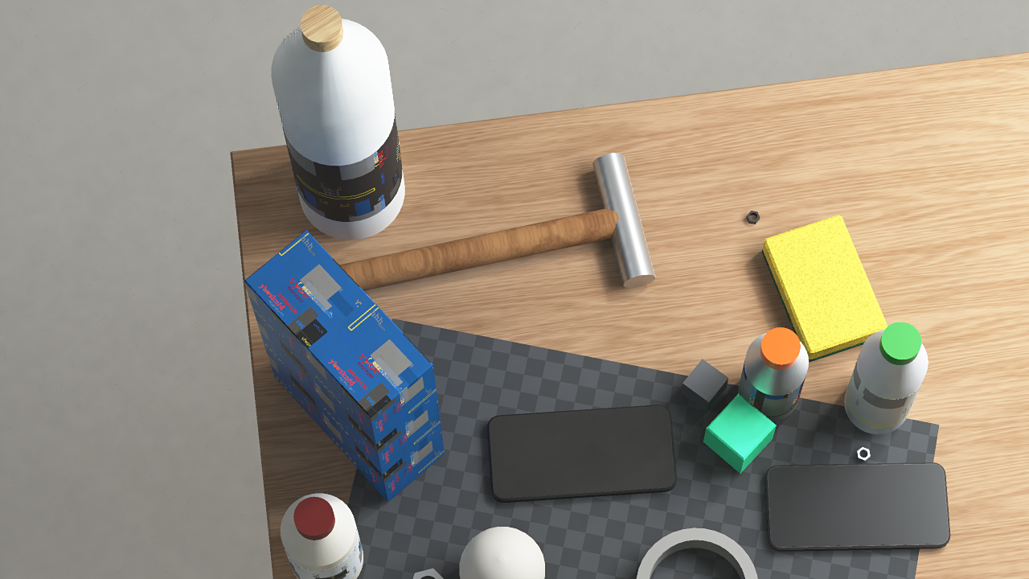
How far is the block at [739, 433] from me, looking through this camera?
2.00 meters

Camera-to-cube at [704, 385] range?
2.03 meters

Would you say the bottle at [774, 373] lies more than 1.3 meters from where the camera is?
yes

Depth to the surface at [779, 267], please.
2.07 meters

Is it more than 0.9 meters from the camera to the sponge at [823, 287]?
yes

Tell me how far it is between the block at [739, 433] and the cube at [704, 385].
0.05 meters

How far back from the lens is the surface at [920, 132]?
2.14 meters

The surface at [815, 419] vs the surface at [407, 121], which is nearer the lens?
the surface at [815, 419]

